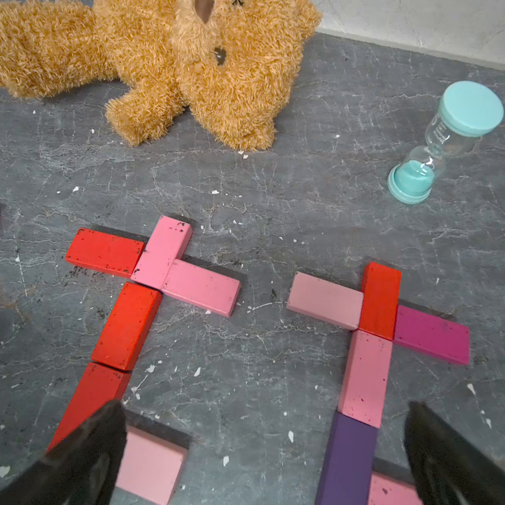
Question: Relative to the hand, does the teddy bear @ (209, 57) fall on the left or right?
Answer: left

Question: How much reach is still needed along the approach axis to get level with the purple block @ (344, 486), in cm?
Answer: approx. 4.4 cm

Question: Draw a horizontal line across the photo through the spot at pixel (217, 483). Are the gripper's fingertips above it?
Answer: yes

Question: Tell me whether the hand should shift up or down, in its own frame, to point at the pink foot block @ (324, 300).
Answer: down

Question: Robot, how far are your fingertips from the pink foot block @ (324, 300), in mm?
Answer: approx. 150 mm

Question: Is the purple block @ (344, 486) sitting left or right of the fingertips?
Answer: right

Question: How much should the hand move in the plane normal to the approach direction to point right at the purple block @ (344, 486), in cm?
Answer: right by 5.0 cm, down by 13.1 cm

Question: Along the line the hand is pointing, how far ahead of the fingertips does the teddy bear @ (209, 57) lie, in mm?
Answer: approx. 221 mm

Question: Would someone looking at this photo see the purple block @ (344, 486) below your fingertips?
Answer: yes

